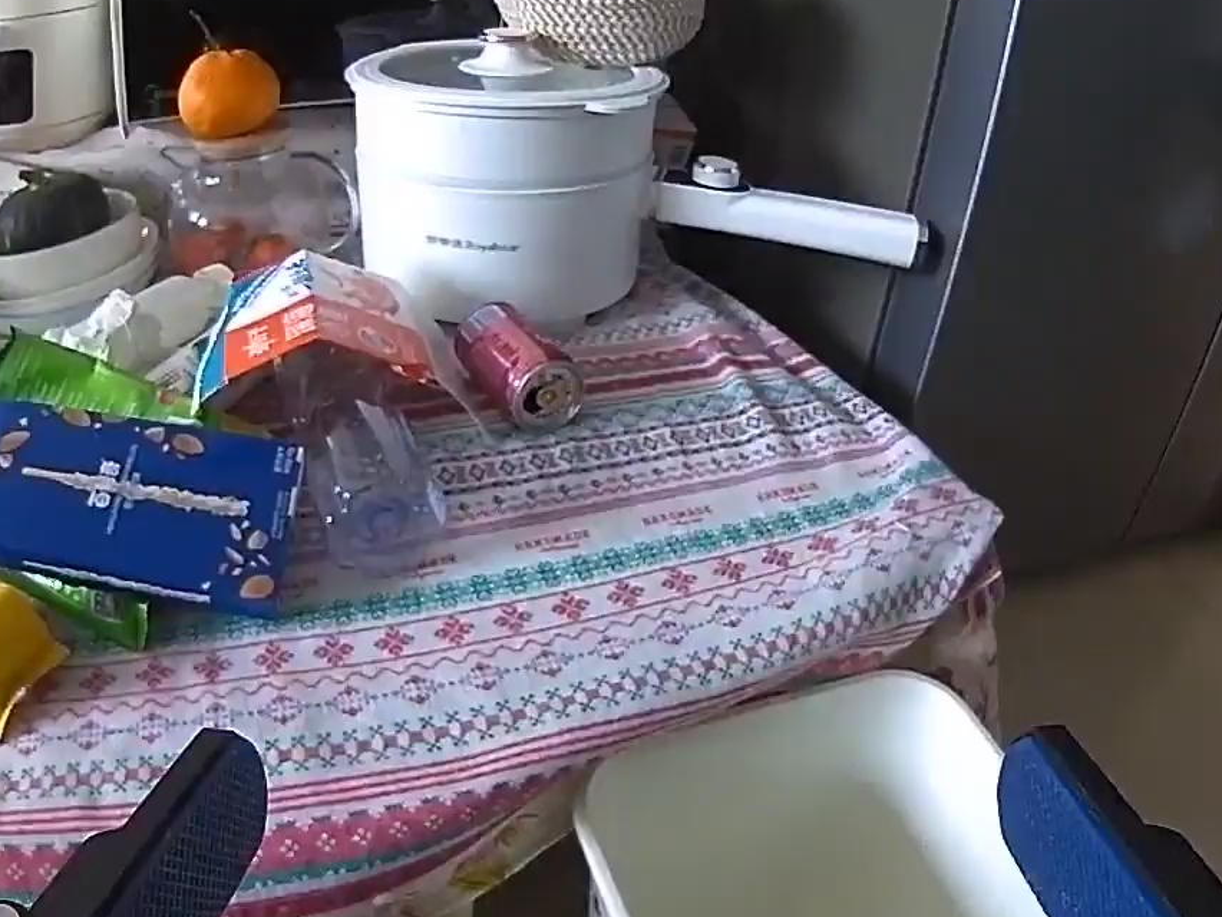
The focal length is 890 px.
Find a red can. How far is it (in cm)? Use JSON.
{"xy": [518, 368], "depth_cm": 50.0}
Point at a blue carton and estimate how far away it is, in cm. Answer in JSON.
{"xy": [128, 501], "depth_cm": 35.8}
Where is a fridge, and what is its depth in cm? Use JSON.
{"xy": [1130, 49], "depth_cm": 53.4}
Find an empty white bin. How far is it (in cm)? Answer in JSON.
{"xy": [815, 910], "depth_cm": 49.4}
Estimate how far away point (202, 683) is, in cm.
34.4
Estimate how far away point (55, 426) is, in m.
0.364
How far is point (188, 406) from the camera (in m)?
0.438
